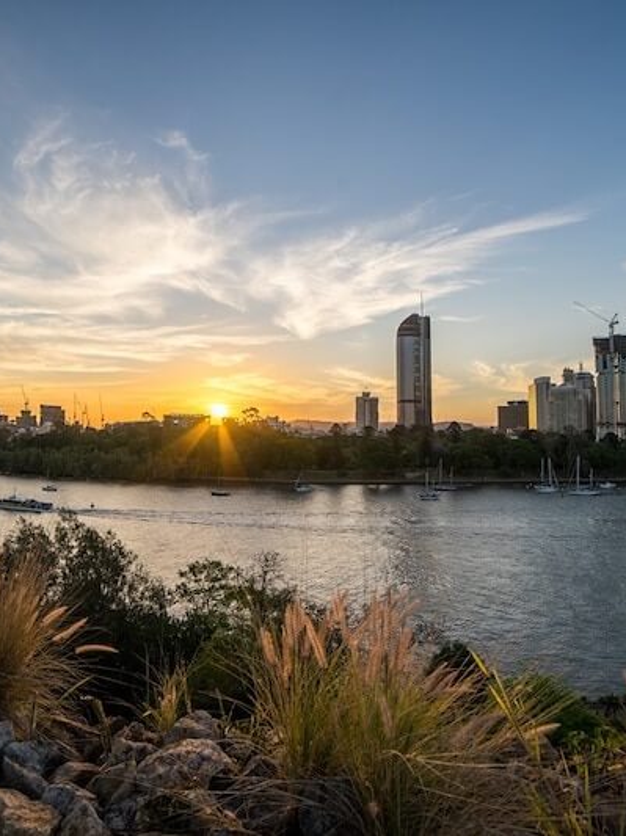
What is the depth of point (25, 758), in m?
2.834
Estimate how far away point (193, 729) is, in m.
3.102
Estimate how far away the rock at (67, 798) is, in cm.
251.8
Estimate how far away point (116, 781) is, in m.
2.678
